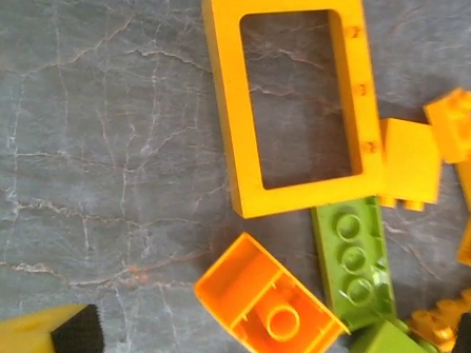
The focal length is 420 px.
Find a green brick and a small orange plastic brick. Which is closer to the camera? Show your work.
Green brick: at (347, 228), depth: about 20.0 cm
Small orange plastic brick: at (251, 294), depth: about 15.8 cm
Depths: 15.8 < 20.0
Closer to the camera: small orange plastic brick
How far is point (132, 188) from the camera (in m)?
0.18
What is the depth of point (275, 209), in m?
0.17
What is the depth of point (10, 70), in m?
0.17
